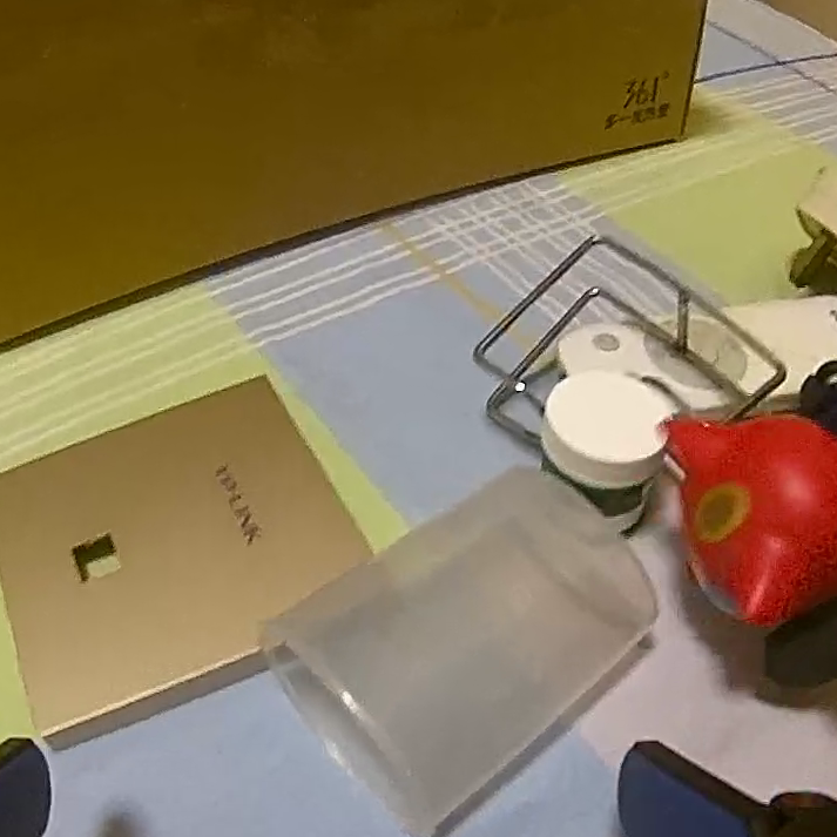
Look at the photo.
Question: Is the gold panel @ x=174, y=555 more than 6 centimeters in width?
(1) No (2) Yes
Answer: (2) Yes

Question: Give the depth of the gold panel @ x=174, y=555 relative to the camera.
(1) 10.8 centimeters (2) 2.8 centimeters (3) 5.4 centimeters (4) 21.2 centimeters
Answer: (4) 21.2 centimeters

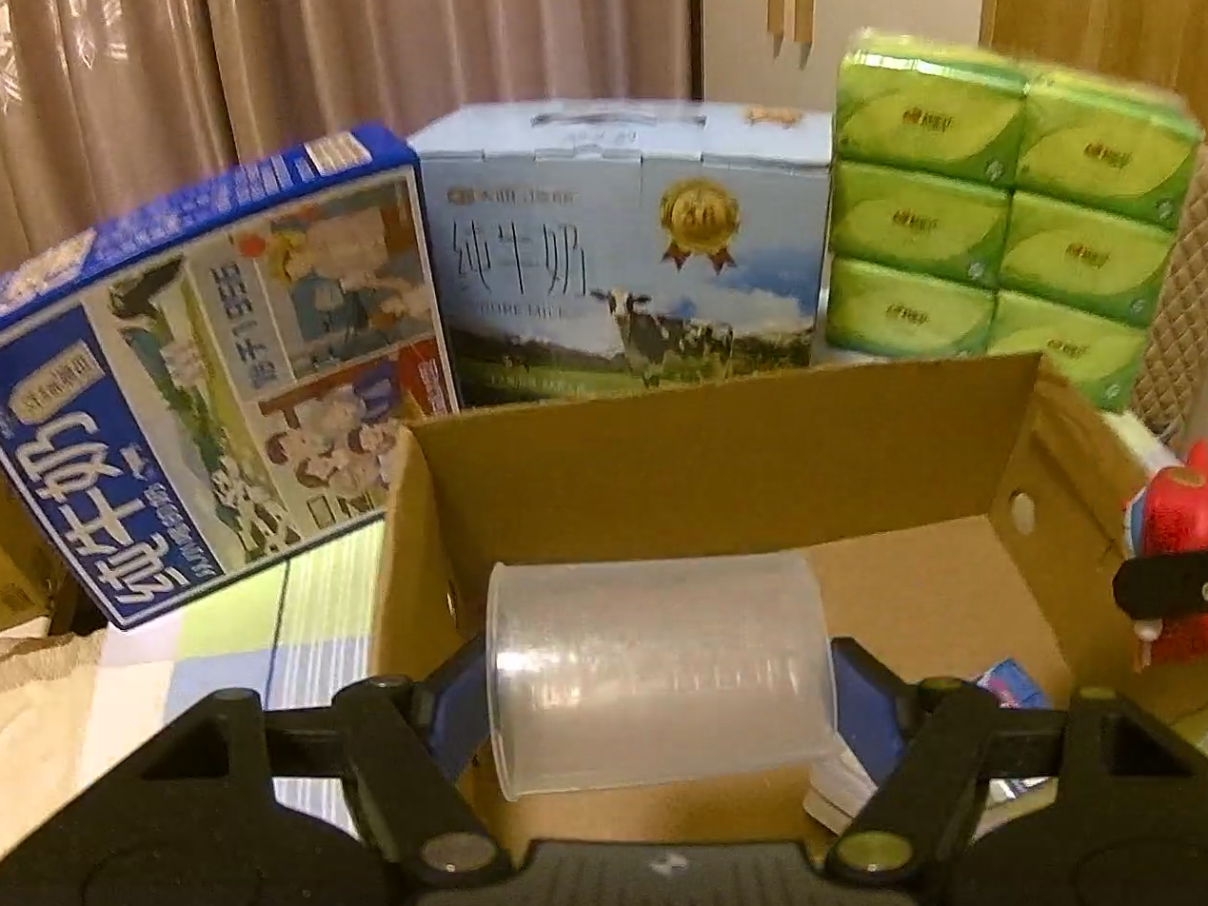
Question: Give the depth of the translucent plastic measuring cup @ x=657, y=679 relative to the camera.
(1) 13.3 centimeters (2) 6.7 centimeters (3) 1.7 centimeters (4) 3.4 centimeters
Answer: (1) 13.3 centimeters

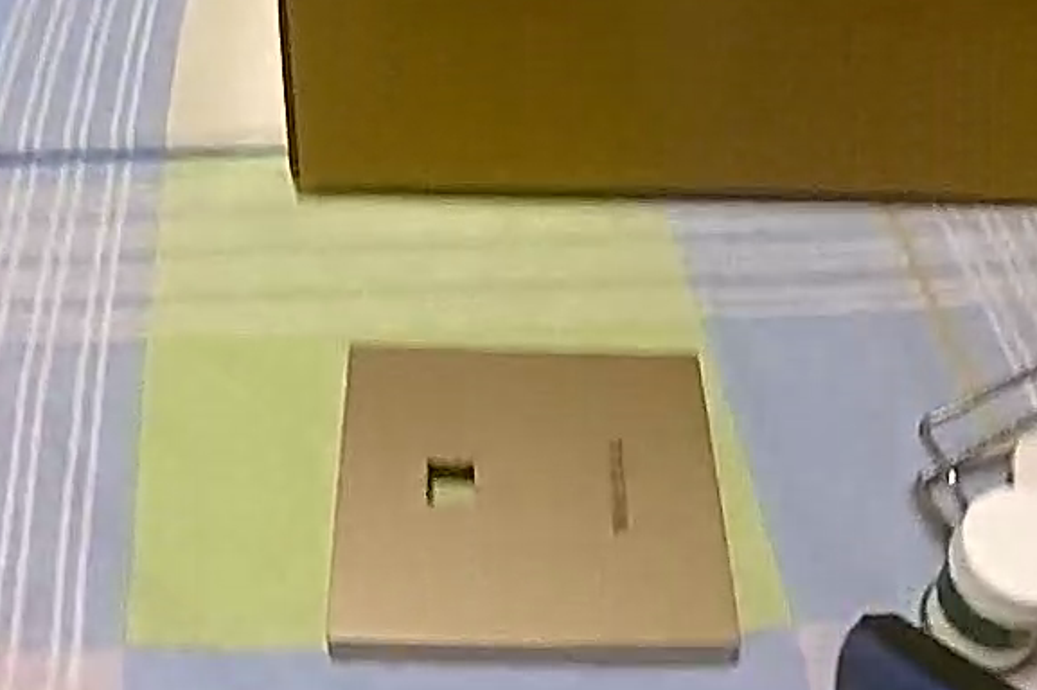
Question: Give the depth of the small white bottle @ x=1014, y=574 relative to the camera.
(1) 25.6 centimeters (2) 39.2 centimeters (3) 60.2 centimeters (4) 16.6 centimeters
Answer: (1) 25.6 centimeters

